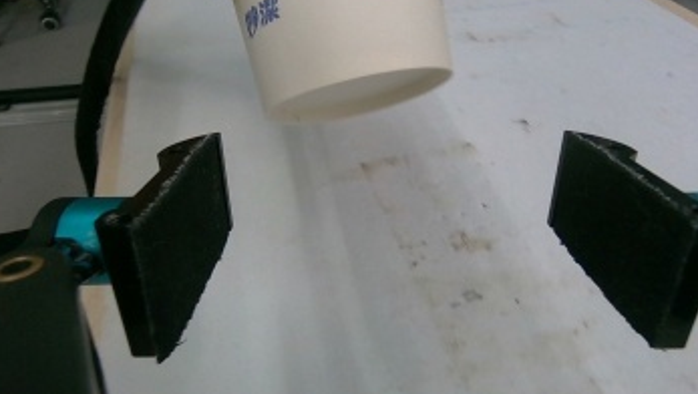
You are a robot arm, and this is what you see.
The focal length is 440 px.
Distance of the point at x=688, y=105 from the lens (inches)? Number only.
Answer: 12.3
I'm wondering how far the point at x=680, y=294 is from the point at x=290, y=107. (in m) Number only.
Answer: 0.092
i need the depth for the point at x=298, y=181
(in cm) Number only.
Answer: 25.3
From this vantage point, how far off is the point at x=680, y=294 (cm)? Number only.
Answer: 7.0
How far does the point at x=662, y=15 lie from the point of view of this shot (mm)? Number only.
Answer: 415
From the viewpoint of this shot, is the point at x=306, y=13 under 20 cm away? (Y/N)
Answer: Y
